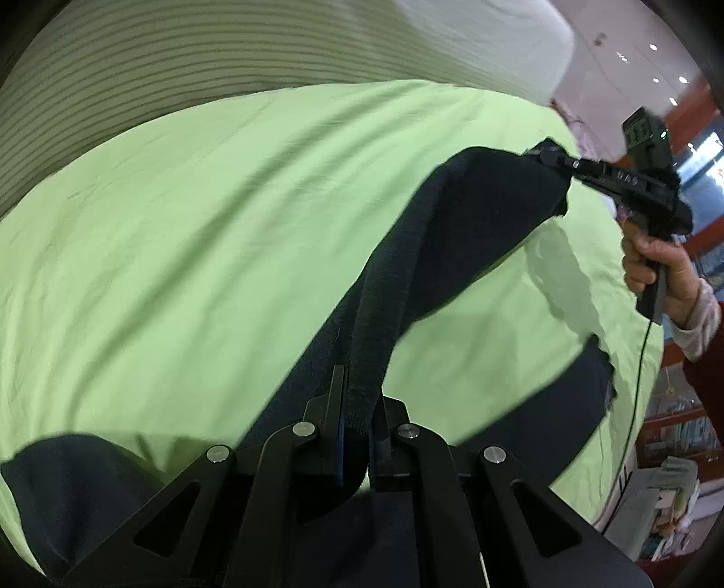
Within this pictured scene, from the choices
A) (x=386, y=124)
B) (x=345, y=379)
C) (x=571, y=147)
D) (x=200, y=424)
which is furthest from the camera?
(x=571, y=147)

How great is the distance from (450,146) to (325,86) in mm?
179

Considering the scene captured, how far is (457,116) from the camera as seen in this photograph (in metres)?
0.344

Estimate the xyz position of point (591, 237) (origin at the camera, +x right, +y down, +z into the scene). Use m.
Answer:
(0.446, -0.132, 0.381)

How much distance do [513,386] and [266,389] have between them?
8.35 inches

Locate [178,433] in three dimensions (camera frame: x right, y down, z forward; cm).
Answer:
(-11.9, 8.4, 14.4)

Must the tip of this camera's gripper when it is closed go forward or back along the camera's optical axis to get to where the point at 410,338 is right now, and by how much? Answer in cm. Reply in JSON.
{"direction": "forward", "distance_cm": 7.7}

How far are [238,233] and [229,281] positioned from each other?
41 millimetres

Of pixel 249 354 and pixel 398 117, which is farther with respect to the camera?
pixel 398 117

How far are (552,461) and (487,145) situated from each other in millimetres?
425

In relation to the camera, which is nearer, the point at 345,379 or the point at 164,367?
the point at 345,379

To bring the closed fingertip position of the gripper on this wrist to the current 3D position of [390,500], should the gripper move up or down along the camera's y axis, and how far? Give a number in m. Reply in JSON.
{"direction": "down", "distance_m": 0.097}

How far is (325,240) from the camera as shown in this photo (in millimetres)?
228

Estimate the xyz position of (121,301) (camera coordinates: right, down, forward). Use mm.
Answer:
(-184, -4, 161)

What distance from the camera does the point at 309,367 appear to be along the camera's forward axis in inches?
6.43

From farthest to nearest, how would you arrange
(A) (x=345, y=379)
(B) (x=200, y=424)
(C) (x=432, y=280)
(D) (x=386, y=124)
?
(D) (x=386, y=124) > (C) (x=432, y=280) > (B) (x=200, y=424) > (A) (x=345, y=379)

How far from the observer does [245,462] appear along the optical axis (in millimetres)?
67

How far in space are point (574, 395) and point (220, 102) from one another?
0.500 m

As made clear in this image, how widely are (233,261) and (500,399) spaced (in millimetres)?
253

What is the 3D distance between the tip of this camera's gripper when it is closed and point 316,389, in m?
0.037

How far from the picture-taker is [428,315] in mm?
217

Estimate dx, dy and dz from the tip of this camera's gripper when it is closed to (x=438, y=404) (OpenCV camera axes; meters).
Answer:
(0.062, 0.040, 0.069)

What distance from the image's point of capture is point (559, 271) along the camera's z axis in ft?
0.987

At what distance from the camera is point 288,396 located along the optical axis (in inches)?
5.99

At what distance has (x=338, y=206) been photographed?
24.1 cm

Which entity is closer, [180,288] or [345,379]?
[345,379]

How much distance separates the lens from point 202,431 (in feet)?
0.494
